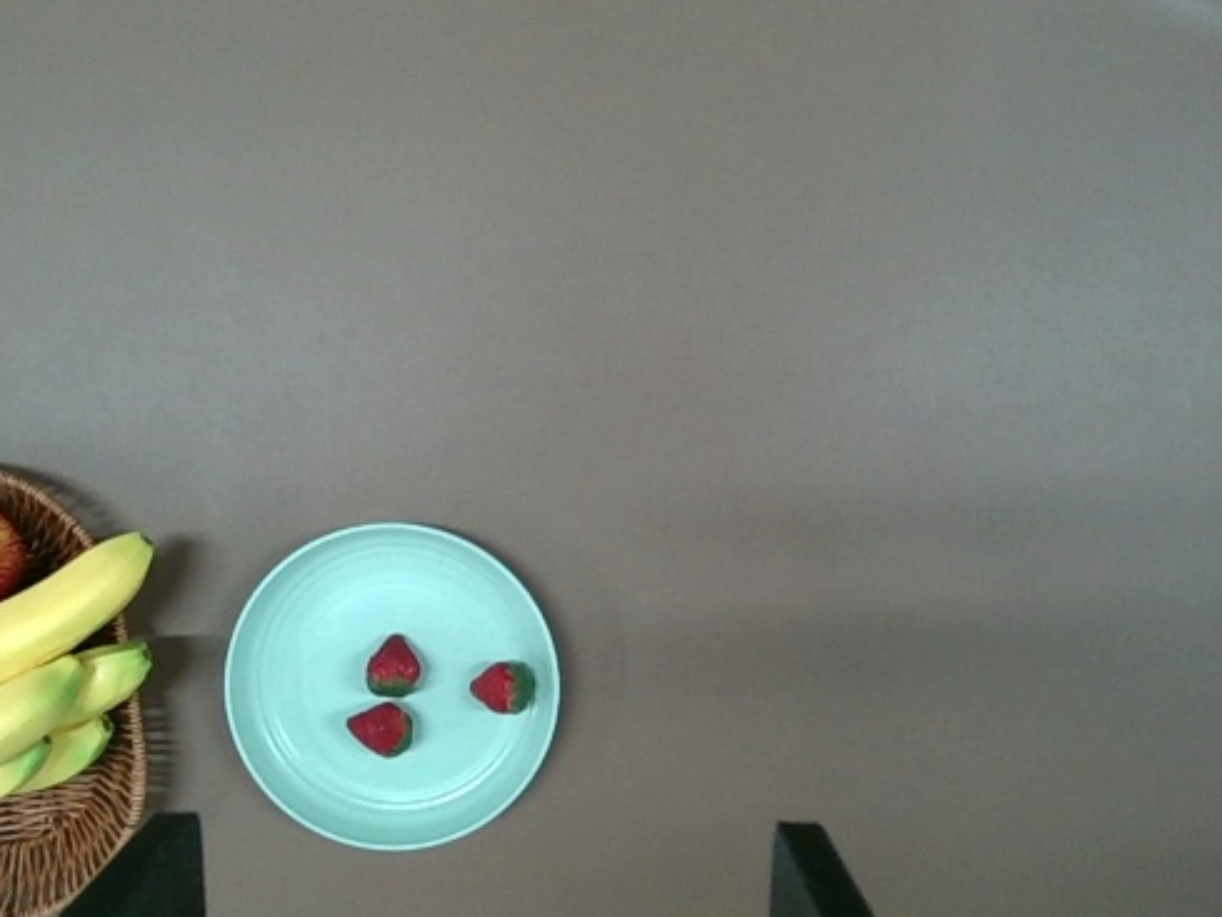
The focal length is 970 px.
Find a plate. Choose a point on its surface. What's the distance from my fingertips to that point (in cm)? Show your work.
Where the fingertips would meet: at (489, 876), depth ≈ 16.4 cm
Plate: at (306, 613), depth ≈ 58.7 cm
Forward = object depth - fingertip depth = 58.7 - 16.4 = 42.3 cm
Right of the fingertips ≈ -13.8 cm
Down from the fingertips ≈ 0.0 cm
Straight-line distance = √(forward² + right² + down²) = √(42.3² + (-13.8)² + 0.0²) = 44.5 cm
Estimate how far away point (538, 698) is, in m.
0.58
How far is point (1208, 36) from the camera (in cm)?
57.9
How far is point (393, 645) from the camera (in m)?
0.58
